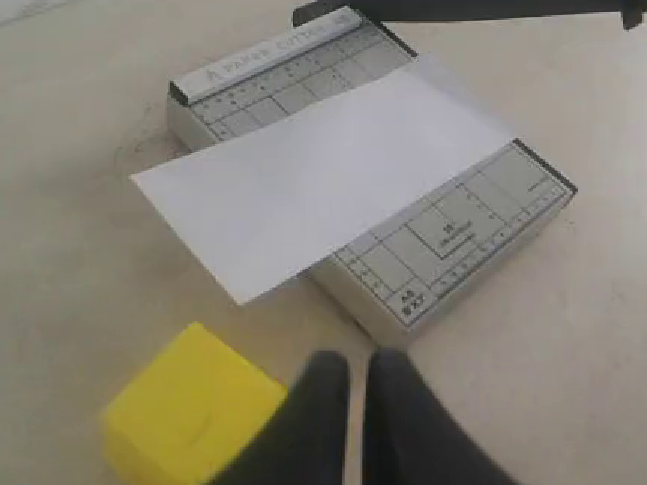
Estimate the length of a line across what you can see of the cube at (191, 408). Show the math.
Real size ~ 8.5 cm
Opposite edges: (124, 481), (241, 356)
Apparent size = sqrt((241 - 124)**2 + (481 - 356)**2) = 171 px
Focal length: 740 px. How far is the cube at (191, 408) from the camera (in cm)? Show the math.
Depth = focal length * real size / apparent size = 740 * 8.5 / 171 = 36.8 cm
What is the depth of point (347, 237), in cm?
45.5
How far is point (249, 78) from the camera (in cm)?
52.2
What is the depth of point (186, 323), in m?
0.435
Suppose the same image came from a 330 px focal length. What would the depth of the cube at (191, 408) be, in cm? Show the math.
Depth = focal length * real size / apparent size = 330 * 8.5 / 171 = 16.4 cm
